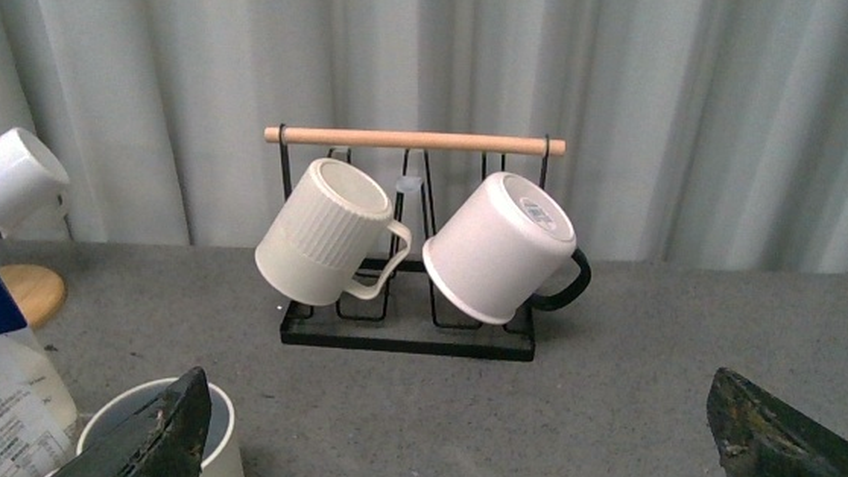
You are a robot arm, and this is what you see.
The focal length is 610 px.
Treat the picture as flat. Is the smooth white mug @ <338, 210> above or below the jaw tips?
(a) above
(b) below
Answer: (a)
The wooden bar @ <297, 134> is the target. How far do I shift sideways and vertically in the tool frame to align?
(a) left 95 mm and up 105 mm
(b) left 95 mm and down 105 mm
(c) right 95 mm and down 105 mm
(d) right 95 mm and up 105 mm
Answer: (b)
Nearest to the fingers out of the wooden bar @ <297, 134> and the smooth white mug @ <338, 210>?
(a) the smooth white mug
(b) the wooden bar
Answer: (a)
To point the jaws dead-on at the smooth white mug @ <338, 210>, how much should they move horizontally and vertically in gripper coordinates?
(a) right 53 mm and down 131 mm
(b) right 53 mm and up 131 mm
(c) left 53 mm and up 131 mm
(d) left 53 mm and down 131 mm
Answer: (d)
